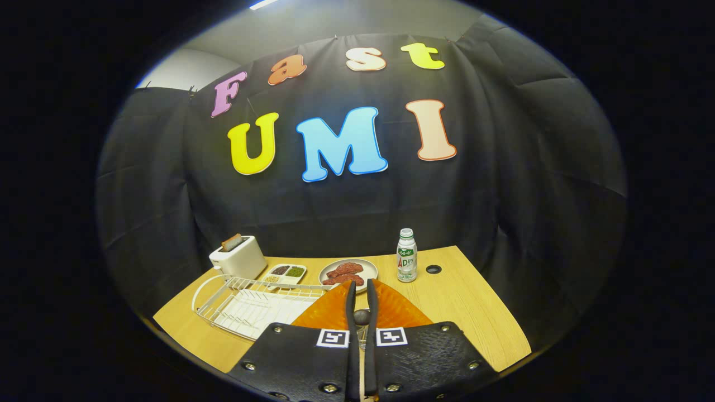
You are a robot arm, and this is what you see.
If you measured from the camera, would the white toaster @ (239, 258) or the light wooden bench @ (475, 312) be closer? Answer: The light wooden bench.
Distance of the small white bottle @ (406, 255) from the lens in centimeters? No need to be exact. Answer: 48 centimetres.
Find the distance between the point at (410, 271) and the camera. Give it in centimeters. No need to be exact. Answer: 49 centimetres.
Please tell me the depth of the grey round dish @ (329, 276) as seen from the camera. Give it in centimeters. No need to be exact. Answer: 57 centimetres.
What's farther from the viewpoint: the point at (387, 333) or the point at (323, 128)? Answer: The point at (323, 128).
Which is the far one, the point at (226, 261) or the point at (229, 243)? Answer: The point at (229, 243).
